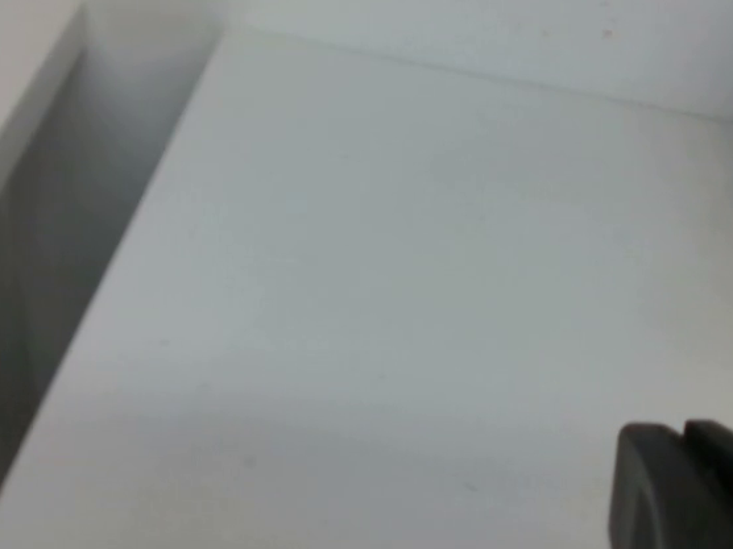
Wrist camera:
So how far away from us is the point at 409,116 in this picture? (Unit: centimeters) About 49.6 cm.
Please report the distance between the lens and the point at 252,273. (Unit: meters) Roughly 0.358 m.
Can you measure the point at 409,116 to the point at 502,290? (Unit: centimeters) Roughly 15.8 cm.
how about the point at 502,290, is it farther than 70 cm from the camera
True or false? false
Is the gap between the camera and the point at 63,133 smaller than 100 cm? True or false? true
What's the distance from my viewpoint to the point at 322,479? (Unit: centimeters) 28.3 cm from the camera.
